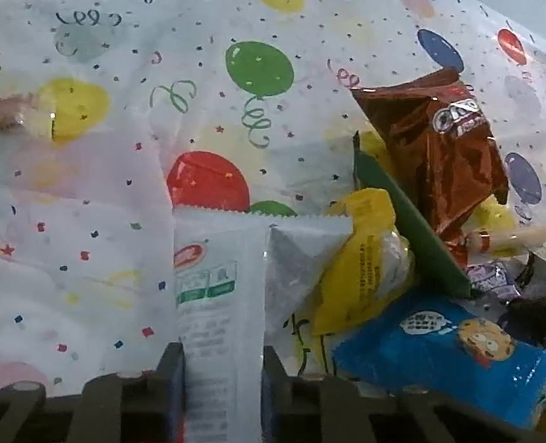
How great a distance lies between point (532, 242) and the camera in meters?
0.267

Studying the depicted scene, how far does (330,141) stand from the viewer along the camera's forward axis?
0.830ft

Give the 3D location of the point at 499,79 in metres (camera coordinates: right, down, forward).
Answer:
(0.198, -0.124, 0.367)

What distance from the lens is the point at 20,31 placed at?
0.228 metres

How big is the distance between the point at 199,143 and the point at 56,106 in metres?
0.072

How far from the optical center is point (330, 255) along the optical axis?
0.176 metres

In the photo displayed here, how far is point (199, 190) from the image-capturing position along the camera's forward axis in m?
0.207

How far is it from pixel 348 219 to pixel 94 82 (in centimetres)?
14.4

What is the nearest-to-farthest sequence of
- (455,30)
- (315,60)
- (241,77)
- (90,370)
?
(90,370), (241,77), (315,60), (455,30)

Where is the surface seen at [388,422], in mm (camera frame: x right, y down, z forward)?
(25, 41, 91)

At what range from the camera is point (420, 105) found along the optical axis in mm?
223

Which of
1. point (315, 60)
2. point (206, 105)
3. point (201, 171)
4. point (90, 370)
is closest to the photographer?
point (90, 370)

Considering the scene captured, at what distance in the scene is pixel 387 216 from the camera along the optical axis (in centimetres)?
17.4

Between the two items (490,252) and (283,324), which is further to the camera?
(490,252)

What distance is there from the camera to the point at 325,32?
311 millimetres

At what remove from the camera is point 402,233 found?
0.196 m

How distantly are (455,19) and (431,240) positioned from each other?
0.311m

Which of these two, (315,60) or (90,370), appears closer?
(90,370)

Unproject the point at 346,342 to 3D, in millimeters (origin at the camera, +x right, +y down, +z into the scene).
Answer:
(30, 48, 183)

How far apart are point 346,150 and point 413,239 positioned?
0.254ft

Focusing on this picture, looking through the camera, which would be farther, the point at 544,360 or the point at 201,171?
the point at 201,171

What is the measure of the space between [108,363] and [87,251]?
4.6cm

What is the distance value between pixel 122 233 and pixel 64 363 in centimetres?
5.7
